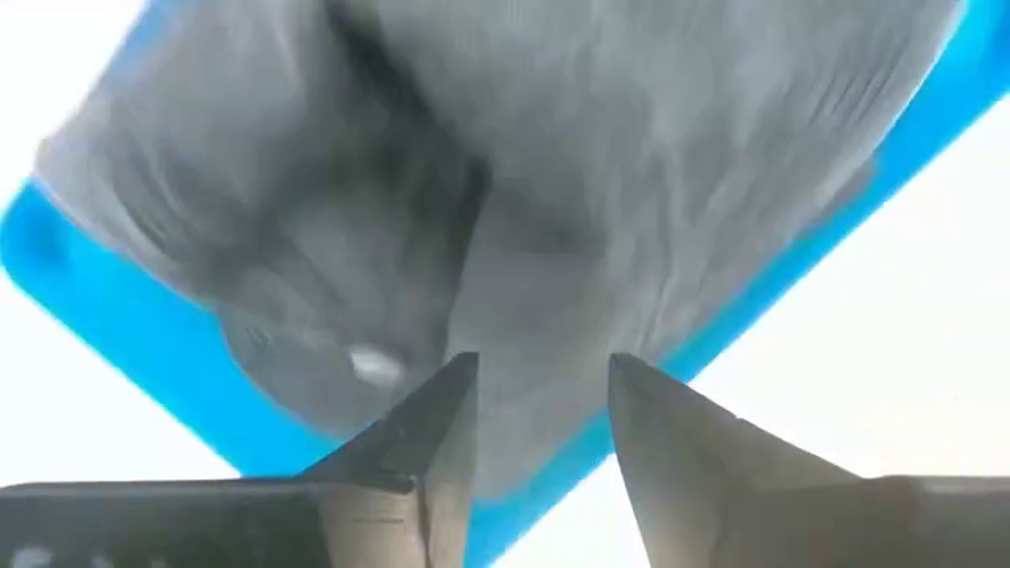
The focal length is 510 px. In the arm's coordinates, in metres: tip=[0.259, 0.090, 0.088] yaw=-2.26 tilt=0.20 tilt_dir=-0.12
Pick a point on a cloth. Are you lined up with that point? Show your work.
Cloth: at (426, 180)
Spot straight below the gripper: (553, 305)
Error right in the picture ≈ -0.043 m
Error up in the picture ≈ 0.041 m
Picture right, in the arm's axes = (cos(yaw), sin(yaw)) = (cos(-2.26), sin(-2.26)) = (-0.636, -0.772)
Picture up, in the arm's axes = (-sin(yaw), cos(yaw)) = (0.772, -0.636)
Move = error right × picture right + error up × picture up = -0.043 × (-0.636, -0.772) + 0.041 × (0.772, -0.636) = (0.059, 0.007) m
New position = tip + move = (0.259, 0.090) + (0.059, 0.007) = (0.318, 0.097) m
Length of the move = √(0.059² + 0.007²) = 0.059 m
Lined up (within 0.02 m)? 0.059 ≥ 0.02, so no
